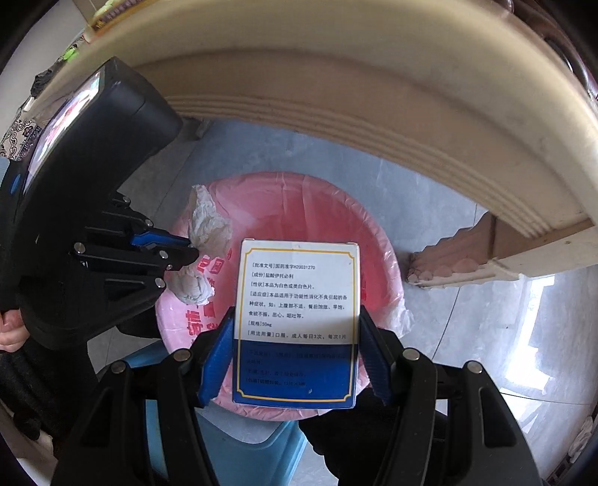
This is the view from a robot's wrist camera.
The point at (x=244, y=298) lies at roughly 0.10 m from the camera.
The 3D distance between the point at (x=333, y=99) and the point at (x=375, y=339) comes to 0.11 m.
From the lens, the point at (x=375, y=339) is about 0.08 m away.
